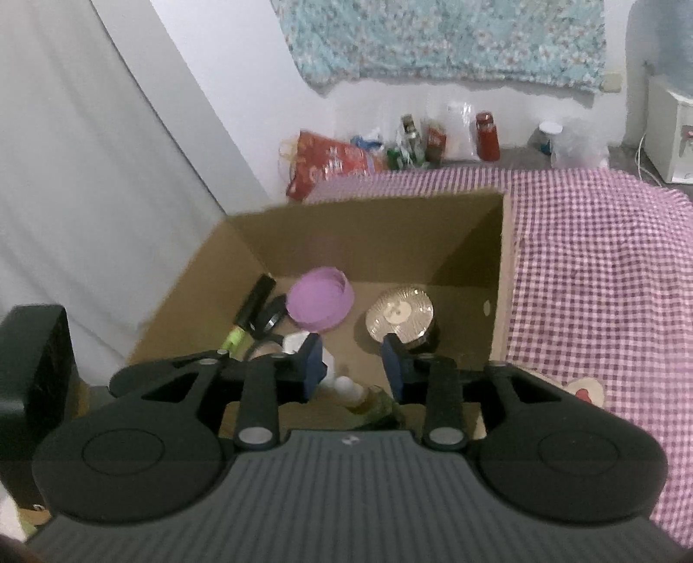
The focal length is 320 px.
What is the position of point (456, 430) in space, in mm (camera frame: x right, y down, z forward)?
(22, 33, 59)

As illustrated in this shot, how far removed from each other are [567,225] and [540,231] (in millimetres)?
35

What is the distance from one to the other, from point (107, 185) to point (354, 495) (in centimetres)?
129.2

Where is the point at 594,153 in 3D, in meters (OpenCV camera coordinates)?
(0.897, -0.447, 0.878)

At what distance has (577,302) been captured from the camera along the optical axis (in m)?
0.241

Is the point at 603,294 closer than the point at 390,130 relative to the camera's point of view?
Yes

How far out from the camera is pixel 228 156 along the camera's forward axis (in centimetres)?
102.0

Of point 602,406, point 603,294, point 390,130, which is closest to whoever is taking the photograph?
point 602,406

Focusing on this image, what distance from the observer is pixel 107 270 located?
37.52 inches

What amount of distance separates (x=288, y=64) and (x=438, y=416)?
56.87 inches

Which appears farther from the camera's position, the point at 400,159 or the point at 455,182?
the point at 400,159

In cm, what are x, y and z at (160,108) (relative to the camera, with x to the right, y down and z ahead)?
(-71.1, -61.5, 92.5)

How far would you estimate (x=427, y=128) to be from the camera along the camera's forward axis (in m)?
1.253

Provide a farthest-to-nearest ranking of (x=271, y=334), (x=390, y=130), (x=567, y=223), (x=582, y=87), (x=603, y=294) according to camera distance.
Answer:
1. (x=390, y=130)
2. (x=582, y=87)
3. (x=271, y=334)
4. (x=567, y=223)
5. (x=603, y=294)

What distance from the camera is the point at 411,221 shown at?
0.877ft

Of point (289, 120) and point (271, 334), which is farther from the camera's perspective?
point (289, 120)

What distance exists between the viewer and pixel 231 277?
380 mm

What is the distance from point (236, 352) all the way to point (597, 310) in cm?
39.7

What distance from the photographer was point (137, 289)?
1080mm

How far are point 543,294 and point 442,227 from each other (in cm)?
12.0

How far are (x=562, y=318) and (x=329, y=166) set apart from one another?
921 mm

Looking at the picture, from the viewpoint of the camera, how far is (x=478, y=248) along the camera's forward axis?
0.847 ft

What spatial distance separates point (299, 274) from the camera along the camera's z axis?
39.9 centimetres
